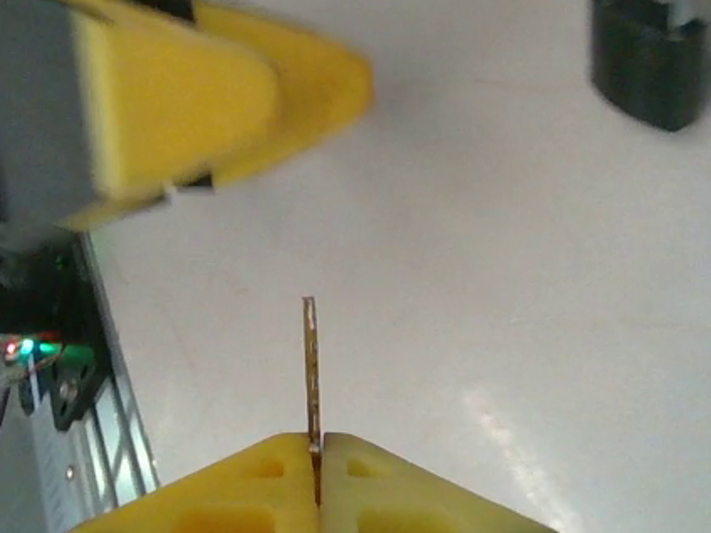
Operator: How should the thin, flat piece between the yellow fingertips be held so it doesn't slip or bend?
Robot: Gently but firmly, without twisting
Operator: Depth estimate for the counter @ (446, 267), please.
Robot: 22.4 cm
Operator: What distance is there between the spot at pixel (542, 153) and the spot at pixel (604, 282)?
Robot: 4.5 cm
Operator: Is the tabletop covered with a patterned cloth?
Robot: No, it is a bare, pale surface.
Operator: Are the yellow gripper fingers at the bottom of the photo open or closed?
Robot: They are closed together around a thin piece.
Operator: Work out how far the spot at pixel (202, 170) is from the counter @ (446, 267).
Robot: 11.5 cm
